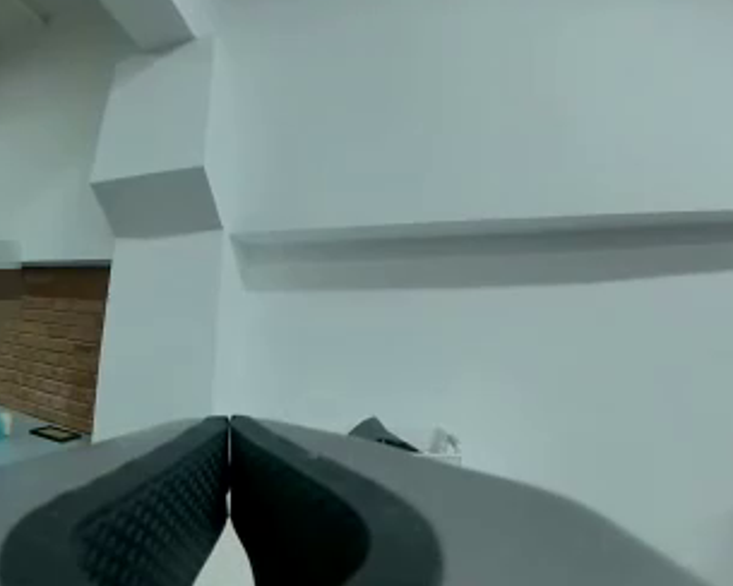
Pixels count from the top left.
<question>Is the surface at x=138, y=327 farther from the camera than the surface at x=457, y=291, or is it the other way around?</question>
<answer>surface at x=457, y=291</answer>
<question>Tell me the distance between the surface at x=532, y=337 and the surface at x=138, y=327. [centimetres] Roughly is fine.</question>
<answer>114</answer>
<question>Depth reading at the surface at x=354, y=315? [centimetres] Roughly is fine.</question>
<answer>110</answer>
